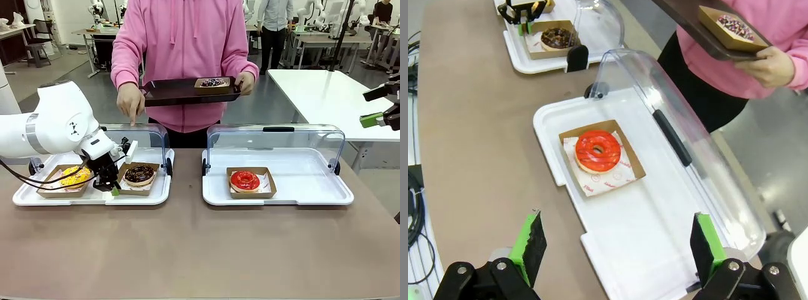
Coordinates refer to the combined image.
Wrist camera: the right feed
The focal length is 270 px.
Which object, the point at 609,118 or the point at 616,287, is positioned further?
the point at 609,118

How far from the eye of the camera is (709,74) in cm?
76.0

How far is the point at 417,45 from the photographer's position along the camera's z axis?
2.439 ft

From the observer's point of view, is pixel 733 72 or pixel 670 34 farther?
pixel 670 34

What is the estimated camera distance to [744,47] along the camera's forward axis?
450 millimetres

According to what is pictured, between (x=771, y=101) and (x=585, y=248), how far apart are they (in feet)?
8.524

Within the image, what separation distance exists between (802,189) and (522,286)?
2.474 metres

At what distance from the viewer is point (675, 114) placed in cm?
41.9

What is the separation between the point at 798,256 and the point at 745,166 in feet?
4.620

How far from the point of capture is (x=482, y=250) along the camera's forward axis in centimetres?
41.6

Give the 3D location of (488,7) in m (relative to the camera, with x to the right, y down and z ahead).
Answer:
(-0.392, -0.461, 0.740)

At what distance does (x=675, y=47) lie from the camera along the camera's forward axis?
857mm

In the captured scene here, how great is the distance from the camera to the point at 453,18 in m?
0.686

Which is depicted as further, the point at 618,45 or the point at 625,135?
the point at 618,45

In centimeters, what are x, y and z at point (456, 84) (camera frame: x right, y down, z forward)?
(-36.3, -15.5, 57.0)

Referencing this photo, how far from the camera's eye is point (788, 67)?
1.443ft

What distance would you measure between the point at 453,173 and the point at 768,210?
1954 millimetres
